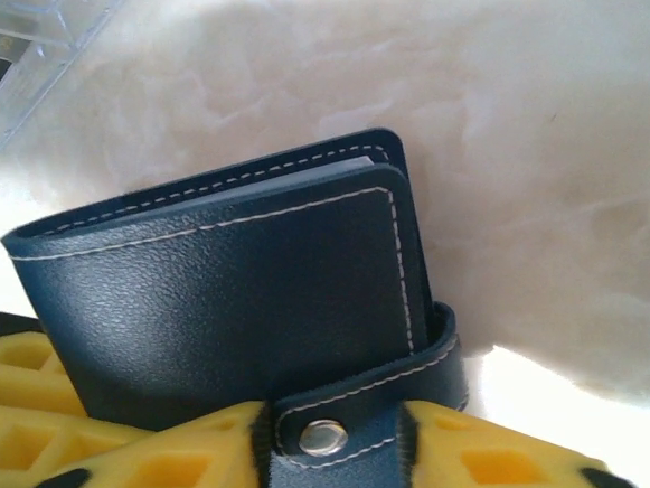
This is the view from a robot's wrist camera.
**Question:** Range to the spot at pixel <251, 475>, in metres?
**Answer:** 0.071 metres.

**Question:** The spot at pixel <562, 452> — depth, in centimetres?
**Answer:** 6.5 centimetres.

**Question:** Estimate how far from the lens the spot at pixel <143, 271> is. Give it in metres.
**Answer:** 0.083 metres.

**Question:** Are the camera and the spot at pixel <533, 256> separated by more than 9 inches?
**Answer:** Nope.

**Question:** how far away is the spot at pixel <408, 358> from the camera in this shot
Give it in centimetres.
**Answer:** 8.7 centimetres.

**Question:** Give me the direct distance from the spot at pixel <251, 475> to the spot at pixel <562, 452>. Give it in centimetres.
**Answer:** 4.9 centimetres.

